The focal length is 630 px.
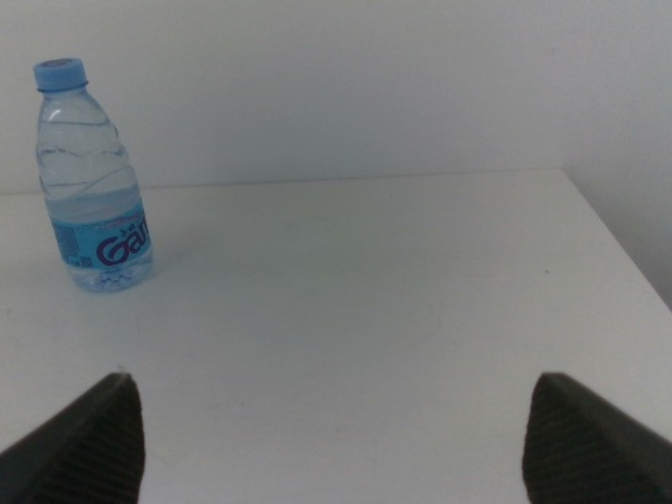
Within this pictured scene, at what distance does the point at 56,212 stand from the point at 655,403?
0.398 m

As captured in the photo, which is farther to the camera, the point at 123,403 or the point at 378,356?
the point at 378,356

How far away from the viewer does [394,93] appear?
60.5 cm

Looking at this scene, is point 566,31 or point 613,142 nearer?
point 566,31

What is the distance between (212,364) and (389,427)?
121mm

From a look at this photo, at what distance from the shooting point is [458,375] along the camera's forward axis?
1.268ft

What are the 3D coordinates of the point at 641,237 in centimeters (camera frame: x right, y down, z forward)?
(32.2, -1.6, 69.1)

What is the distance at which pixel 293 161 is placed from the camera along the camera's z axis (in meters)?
0.642

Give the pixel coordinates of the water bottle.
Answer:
(93, 177)

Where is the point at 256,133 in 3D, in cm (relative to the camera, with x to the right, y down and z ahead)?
(-7.9, -11.8, 62.6)

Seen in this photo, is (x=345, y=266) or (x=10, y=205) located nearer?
(x=345, y=266)

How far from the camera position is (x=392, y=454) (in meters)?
0.334

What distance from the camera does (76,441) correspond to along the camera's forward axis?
87 millimetres

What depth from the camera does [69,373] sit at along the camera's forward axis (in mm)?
393

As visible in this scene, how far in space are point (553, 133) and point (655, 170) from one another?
0.113 meters

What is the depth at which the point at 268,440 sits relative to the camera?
343mm

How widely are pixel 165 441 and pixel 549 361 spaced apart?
232 mm

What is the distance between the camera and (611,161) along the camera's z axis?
64.4 cm
